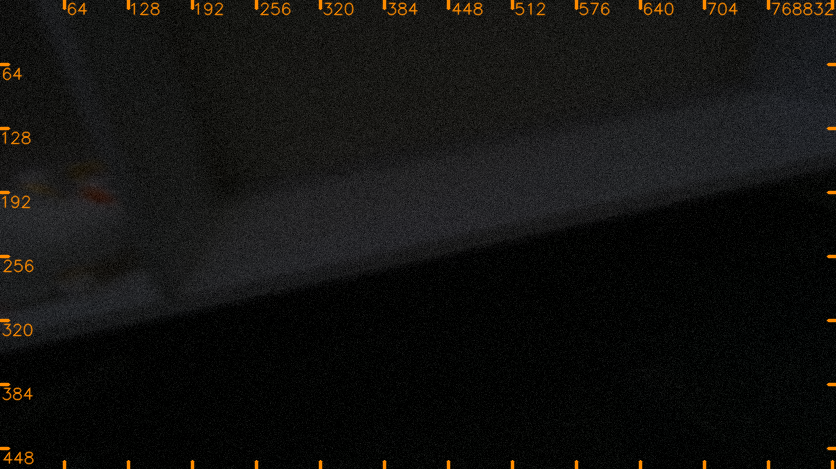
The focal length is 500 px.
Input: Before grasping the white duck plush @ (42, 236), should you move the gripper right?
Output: no
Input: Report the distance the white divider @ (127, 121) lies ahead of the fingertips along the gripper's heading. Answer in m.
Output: about 0.20 m
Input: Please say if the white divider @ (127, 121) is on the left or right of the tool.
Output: left
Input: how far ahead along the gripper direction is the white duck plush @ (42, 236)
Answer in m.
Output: about 0.19 m
